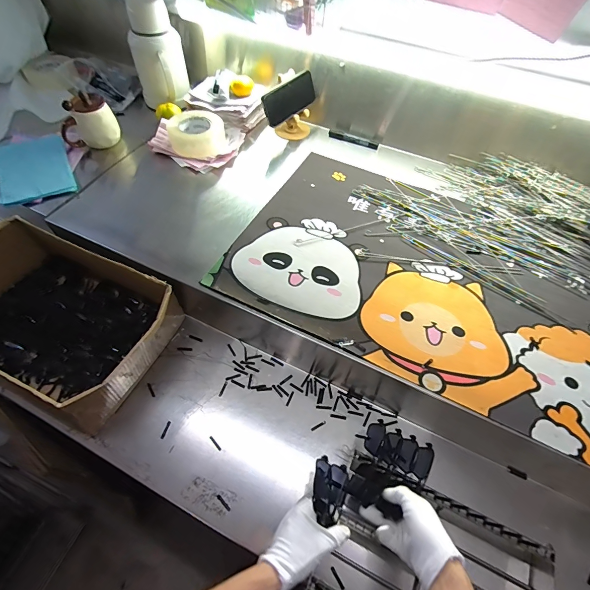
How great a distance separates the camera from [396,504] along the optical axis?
46.8 cm

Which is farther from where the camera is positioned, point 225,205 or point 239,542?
point 225,205

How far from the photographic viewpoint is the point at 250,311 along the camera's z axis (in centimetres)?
59.4

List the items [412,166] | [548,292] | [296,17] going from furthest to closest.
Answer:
[412,166] > [296,17] > [548,292]

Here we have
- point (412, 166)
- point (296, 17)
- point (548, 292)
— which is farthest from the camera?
point (412, 166)

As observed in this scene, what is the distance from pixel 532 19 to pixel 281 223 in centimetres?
57.5

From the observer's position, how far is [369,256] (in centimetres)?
67.3

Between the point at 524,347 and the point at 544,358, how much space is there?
3.3 centimetres

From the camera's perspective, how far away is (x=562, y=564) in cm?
52.3

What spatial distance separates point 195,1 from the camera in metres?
0.929

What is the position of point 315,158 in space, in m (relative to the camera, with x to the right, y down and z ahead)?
(0.053, -0.344, 0.843)

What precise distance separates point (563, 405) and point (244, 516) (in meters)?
0.531

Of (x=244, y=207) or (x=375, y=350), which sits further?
(x=244, y=207)

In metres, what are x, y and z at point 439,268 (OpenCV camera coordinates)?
(0.286, -0.052, 0.662)

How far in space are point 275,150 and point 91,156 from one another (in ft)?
1.595

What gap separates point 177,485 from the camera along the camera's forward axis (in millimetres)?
557

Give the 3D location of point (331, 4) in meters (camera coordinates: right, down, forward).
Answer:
(0.080, -0.637, 0.734)

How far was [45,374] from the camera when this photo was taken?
0.650 meters

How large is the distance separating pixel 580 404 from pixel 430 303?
267 millimetres

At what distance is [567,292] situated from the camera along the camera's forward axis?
64.2 centimetres

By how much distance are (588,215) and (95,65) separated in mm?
1331

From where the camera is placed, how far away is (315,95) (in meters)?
0.910

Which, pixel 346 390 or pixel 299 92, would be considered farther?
pixel 299 92
